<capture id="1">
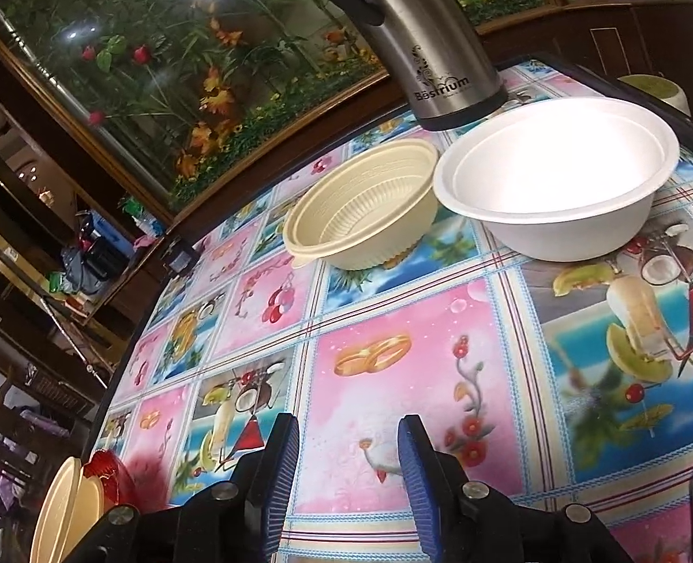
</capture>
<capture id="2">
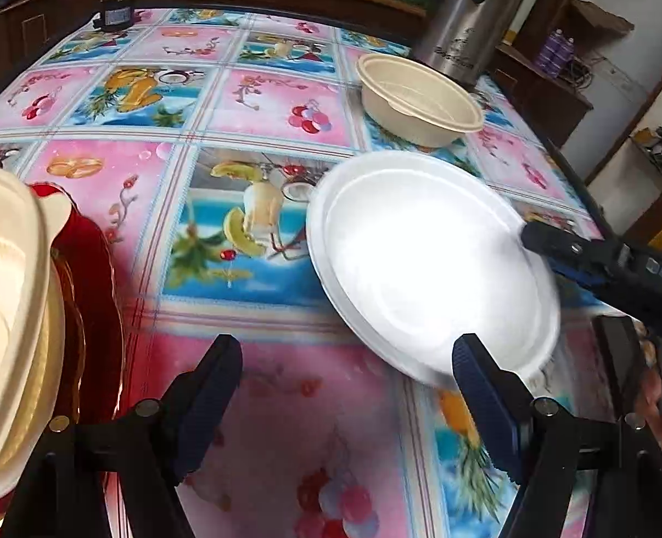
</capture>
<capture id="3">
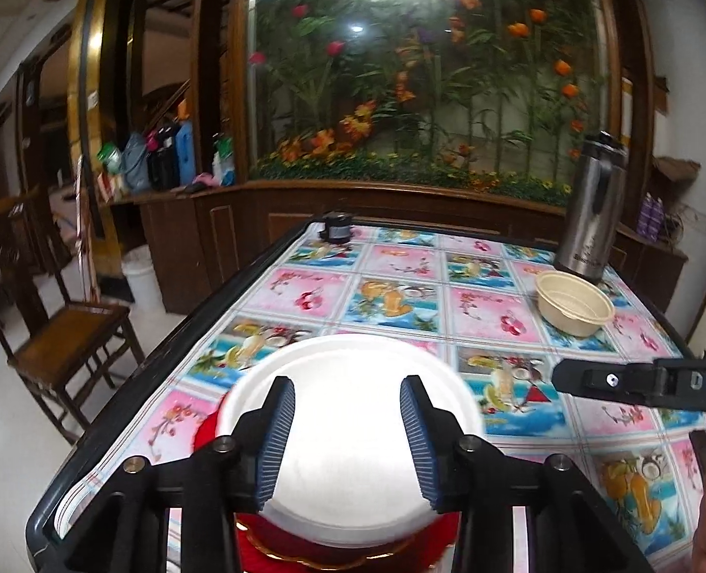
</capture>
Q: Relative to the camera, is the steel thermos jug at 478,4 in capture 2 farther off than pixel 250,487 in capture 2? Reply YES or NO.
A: YES
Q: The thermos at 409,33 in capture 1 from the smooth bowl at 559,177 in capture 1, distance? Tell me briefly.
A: The distance is about 239 mm.
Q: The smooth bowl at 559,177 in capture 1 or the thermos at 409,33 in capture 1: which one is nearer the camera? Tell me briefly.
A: The smooth bowl, by the look of it.
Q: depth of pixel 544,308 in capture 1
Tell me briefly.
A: It's about 166 mm away.
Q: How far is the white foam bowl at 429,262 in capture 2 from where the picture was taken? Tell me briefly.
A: Roughly 204 mm from the viewpoint.
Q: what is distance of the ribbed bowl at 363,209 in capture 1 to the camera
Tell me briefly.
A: Somewhere near 346 mm.
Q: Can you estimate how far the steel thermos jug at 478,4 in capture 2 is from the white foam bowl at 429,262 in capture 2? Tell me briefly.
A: My estimate is 415 mm.
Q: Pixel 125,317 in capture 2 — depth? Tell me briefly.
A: It's about 155 mm away.
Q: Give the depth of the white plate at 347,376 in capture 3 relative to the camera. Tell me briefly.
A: Looks like 212 mm.
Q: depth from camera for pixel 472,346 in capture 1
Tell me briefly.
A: Roughly 178 mm.
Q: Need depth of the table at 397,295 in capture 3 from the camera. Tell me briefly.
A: Approximately 469 mm.
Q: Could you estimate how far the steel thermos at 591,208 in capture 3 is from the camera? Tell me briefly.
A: The camera is 453 mm from the steel thermos at 591,208 in capture 3.
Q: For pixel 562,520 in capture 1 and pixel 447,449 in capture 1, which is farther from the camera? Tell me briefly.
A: Pixel 447,449 in capture 1 sits farther back.
